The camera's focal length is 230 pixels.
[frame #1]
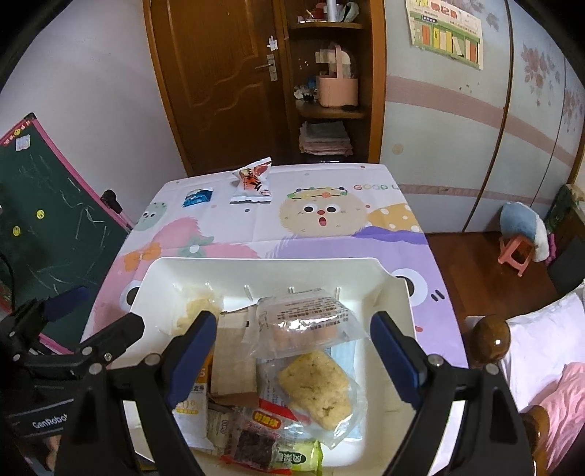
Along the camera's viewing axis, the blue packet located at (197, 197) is 516 millimeters out.
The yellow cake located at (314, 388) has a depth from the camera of 181 millimeters.
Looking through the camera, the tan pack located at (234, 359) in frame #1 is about 228 millimeters away.
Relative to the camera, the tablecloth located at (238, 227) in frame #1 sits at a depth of 423 millimeters.
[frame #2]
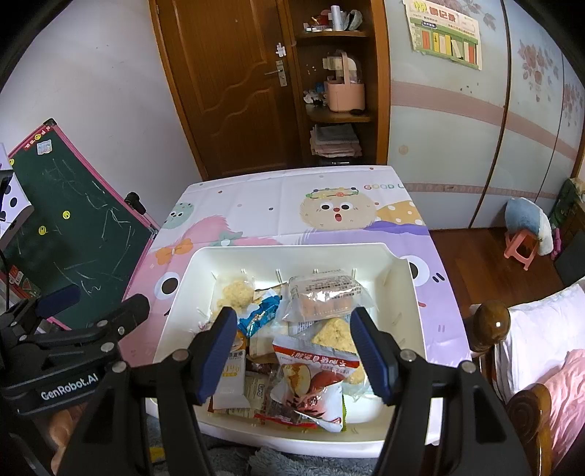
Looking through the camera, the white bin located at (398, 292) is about 285 millimeters away.
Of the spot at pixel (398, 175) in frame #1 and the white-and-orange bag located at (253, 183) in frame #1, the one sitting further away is the spot at pixel (398, 175) in frame #1.
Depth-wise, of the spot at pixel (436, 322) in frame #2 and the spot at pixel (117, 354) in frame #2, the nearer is the spot at pixel (117, 354) in frame #2.
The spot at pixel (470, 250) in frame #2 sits 1129 millimeters from the camera.
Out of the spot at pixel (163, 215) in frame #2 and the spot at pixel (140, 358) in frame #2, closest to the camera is the spot at pixel (140, 358) in frame #2.
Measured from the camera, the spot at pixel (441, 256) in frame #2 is 1147 millimeters away.
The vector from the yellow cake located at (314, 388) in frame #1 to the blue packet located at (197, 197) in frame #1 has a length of 500 millimeters.
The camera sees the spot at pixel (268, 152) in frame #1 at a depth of 1523 millimeters.
